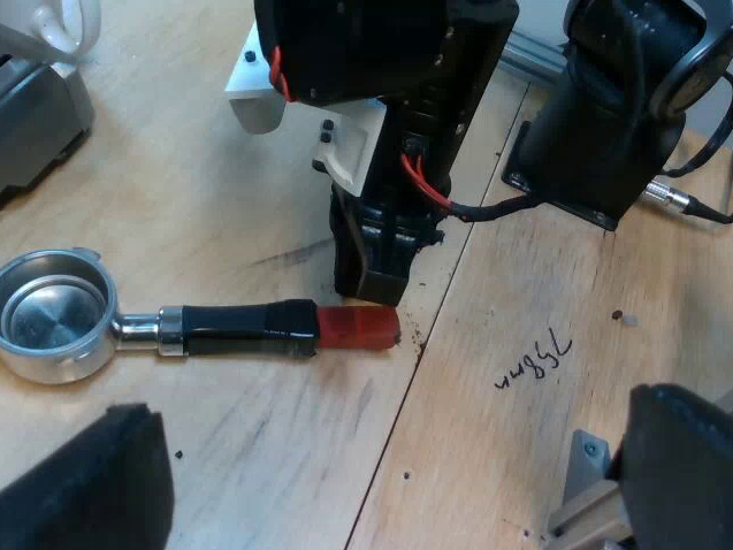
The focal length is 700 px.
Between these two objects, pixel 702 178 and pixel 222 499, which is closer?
pixel 222 499

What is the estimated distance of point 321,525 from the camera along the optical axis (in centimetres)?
33.7

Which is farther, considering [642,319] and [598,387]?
[642,319]

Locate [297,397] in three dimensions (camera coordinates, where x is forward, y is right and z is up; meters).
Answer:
(0.374, -0.037, -0.066)

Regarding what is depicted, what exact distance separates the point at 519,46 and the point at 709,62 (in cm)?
25.3

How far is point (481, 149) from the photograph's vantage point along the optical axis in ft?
1.761

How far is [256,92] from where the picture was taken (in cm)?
32.6

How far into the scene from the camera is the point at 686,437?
9.0cm

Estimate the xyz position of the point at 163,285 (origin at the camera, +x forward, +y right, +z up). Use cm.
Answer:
(39.7, -11.4, -0.6)

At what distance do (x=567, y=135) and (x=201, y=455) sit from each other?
31.1 cm

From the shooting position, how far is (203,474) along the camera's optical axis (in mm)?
338

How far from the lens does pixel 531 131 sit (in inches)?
20.16

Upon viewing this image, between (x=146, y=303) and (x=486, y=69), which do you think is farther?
(x=146, y=303)

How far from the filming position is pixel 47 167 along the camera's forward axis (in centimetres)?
42.6

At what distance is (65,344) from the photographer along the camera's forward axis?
0.337m

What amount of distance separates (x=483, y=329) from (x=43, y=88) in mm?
288

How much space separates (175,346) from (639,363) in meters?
0.288
